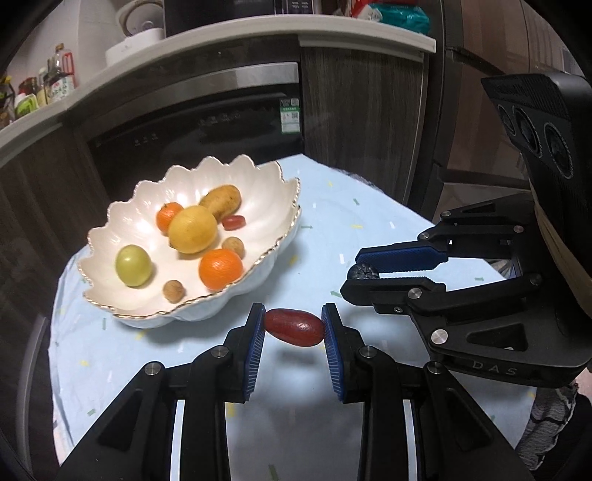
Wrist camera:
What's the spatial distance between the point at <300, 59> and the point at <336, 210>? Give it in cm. 36.0
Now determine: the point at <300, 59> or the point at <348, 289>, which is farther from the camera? point at <300, 59>
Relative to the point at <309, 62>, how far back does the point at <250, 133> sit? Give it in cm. 10.8
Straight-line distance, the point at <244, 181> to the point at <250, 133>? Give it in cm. 22.8
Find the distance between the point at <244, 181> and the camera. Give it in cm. 32.6
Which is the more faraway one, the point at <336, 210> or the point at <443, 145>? point at <443, 145>
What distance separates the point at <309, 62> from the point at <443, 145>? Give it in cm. 38.3
